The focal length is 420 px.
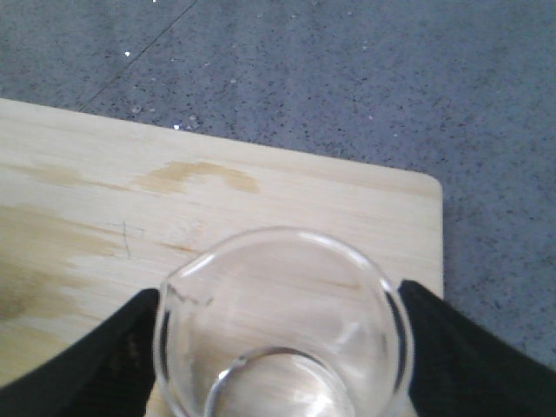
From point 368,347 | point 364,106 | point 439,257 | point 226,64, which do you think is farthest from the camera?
point 226,64

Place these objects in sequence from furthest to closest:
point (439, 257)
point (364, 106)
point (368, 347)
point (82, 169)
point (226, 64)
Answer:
point (226, 64) > point (364, 106) > point (82, 169) > point (439, 257) > point (368, 347)

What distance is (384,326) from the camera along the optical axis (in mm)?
144

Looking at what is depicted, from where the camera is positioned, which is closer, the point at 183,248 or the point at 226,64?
the point at 183,248

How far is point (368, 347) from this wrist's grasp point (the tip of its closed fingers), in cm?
4.1

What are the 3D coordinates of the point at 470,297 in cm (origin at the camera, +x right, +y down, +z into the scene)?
(7.8, 4.0, 17.7)

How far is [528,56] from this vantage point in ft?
1.066

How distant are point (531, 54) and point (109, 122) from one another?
12.09 inches

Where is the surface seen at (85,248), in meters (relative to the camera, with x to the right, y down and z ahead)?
(-0.078, 0.019, 0.170)

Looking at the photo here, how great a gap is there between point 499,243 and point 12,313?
0.200 metres

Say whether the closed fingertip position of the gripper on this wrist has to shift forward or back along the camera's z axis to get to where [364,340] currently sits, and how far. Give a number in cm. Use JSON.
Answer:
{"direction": "forward", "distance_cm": 2.6}

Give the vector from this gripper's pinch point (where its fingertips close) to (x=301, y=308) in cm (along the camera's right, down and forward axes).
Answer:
(0.7, 0.8, 3.6)

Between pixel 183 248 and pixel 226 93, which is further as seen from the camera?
pixel 226 93

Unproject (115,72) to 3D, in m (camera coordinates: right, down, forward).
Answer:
(-0.116, -0.088, 0.298)

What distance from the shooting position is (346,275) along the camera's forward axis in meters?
0.161

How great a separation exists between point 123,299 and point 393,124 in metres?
0.184

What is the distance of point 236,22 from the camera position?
1.183 ft

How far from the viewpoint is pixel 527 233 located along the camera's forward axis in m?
0.202

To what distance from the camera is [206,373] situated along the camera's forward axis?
0.450ft

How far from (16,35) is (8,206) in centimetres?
21.9

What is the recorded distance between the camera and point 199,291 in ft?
0.497

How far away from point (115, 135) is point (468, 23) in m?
0.308

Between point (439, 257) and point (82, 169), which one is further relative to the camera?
point (82, 169)

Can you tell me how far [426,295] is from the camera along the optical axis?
0.102m

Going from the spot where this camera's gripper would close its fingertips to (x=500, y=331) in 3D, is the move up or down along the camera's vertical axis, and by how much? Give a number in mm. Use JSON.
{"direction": "down", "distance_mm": 19}

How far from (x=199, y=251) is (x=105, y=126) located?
101 mm

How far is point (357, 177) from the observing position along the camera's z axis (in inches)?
7.89
